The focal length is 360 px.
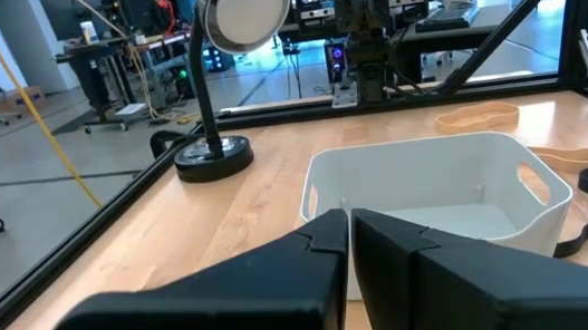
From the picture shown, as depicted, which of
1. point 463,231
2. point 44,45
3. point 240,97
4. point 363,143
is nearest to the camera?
point 463,231

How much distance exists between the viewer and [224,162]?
0.557 meters

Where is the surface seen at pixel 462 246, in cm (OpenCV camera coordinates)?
(3.1, 1.5, 6.4)

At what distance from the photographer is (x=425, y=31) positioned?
1084mm

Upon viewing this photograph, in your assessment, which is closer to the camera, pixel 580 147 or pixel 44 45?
pixel 580 147

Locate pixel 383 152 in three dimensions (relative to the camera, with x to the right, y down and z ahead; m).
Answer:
(0.093, -0.013, 0.371)

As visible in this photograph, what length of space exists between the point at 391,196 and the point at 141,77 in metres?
4.154

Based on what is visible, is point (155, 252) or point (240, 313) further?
point (155, 252)

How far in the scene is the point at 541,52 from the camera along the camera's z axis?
336.7cm

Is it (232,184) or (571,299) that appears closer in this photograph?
(571,299)

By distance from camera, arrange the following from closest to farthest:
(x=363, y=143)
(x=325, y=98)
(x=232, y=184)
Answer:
(x=232, y=184) → (x=363, y=143) → (x=325, y=98)

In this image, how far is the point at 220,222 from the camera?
445 millimetres

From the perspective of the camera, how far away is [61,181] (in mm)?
3016

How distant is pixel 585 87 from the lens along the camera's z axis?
60.8cm

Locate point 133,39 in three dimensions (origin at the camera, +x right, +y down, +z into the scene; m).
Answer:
(-1.735, -1.361, 3.952)

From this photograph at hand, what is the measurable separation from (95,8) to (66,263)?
4.238m

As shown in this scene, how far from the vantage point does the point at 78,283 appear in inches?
15.27

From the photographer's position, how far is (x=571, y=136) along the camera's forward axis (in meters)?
0.475

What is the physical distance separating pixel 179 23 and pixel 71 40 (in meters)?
1.167

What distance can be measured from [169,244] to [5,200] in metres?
3.195

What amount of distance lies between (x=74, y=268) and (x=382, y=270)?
438mm

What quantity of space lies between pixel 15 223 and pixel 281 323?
121.32 inches

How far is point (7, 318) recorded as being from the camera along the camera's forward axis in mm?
353
